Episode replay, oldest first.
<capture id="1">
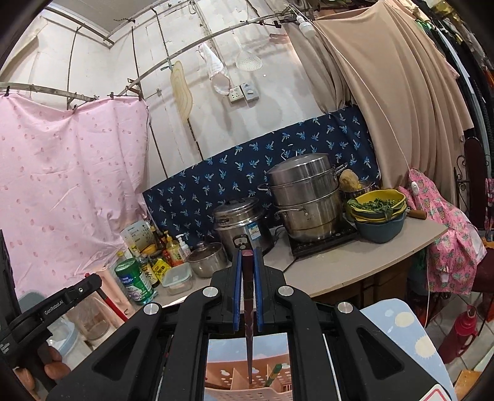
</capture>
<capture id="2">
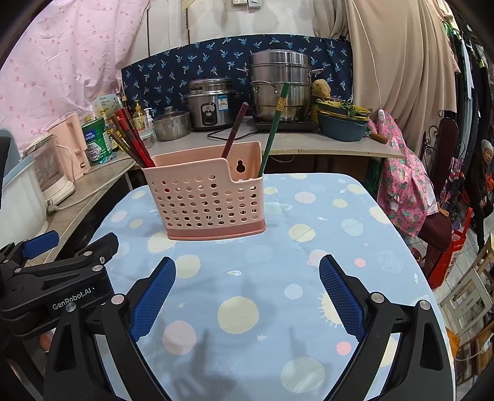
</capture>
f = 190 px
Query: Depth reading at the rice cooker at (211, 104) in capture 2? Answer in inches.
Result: 30.1 inches.
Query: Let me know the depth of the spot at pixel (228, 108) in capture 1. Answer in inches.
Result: Close to 42.5 inches.
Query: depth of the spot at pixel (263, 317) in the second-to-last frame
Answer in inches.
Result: Around 2.6 inches.
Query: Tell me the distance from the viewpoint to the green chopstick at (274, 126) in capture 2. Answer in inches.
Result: Depth: 9.0 inches.
